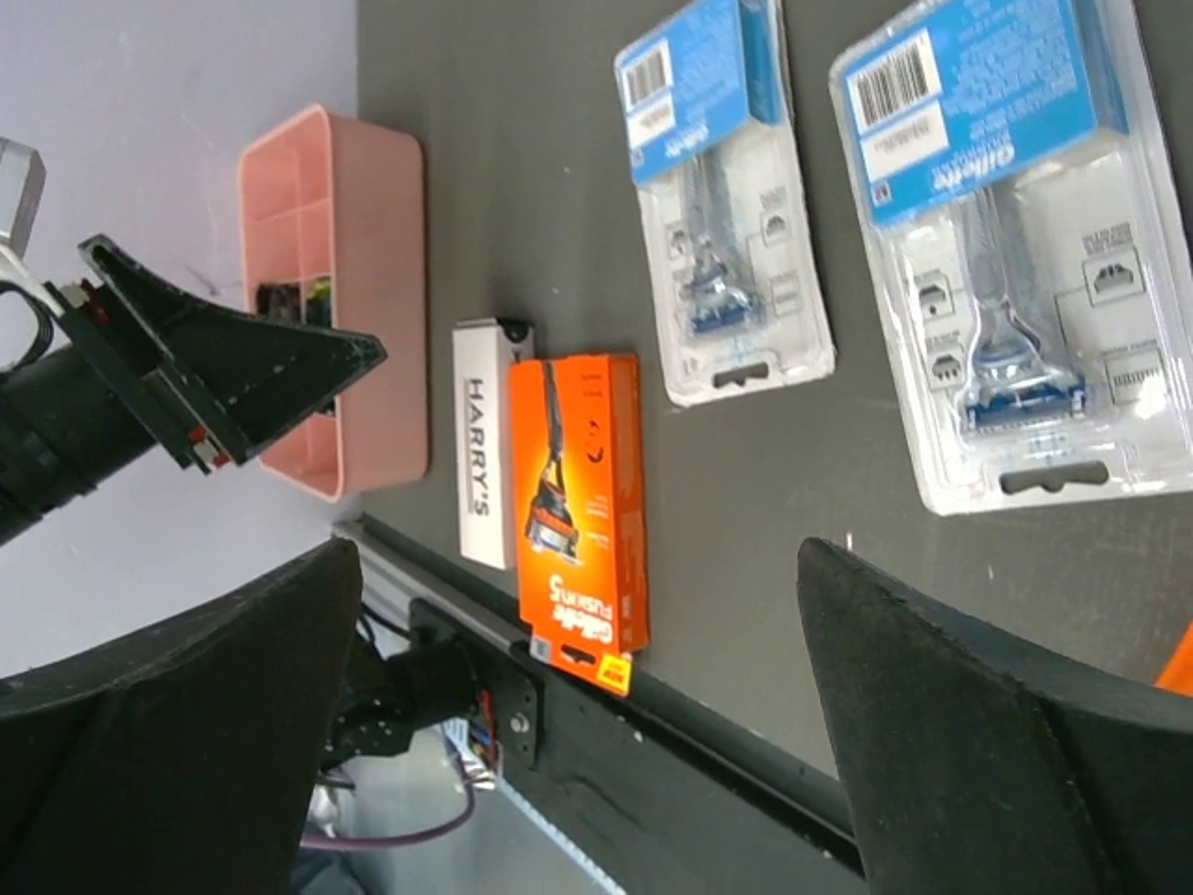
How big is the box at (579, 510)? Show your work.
Physical span: about 20.4 cm
Edge pixels: (573, 356), (586, 680)
Apparent span = sqrt((586 - 573)^2 + (680 - 356)^2) = 324 px
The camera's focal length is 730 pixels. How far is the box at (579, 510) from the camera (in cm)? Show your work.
Depth = focal length * physical span / apparent span = 730 * 20.4 / 324 = 46.0 cm
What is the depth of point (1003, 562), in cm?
28.3
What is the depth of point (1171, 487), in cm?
23.8
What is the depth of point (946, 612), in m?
0.104
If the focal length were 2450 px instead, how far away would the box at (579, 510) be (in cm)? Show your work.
Depth = focal length * physical span / apparent span = 2450 * 20.4 / 324 = 154.3 cm
